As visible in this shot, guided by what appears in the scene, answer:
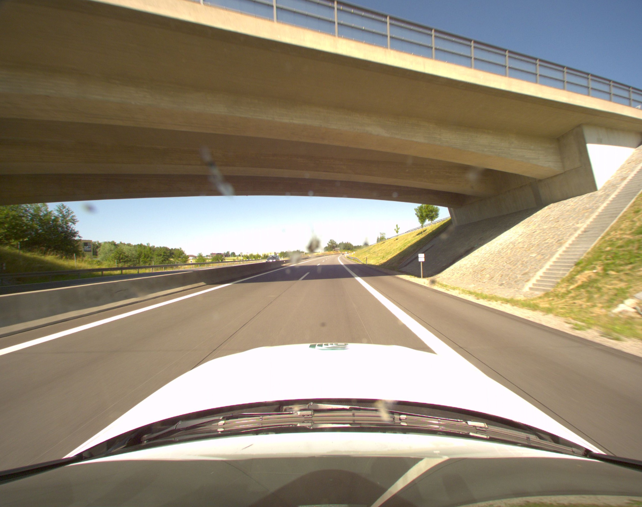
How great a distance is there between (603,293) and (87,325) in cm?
1435

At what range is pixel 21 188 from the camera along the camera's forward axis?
15.1m

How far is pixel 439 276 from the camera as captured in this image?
17543 mm

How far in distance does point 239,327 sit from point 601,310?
32.8 ft

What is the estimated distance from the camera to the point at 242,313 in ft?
20.7

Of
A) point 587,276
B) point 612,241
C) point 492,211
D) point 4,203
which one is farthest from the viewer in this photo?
point 492,211

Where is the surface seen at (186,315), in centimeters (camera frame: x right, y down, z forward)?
(-362, 162, 626)

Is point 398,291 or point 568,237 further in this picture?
point 568,237

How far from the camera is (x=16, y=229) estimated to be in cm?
2250

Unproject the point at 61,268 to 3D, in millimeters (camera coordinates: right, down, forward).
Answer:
(-24788, 1557, 22583)

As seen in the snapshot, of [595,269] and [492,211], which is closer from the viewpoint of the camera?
[595,269]

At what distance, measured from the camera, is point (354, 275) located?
56.5 ft

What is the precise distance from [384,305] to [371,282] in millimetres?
5732

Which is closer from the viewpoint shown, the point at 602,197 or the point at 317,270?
the point at 602,197

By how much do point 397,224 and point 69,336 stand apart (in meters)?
76.4

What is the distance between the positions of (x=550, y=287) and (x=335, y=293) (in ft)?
28.3

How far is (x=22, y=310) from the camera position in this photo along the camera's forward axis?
511 cm

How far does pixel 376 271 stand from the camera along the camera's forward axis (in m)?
20.5

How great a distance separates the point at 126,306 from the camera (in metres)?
7.41

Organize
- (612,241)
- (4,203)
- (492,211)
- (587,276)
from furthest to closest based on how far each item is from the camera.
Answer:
(492,211), (4,203), (612,241), (587,276)

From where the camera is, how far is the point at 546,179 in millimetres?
16323

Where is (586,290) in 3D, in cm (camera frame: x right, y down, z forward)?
(891, 129, 821)

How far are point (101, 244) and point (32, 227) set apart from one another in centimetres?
5996
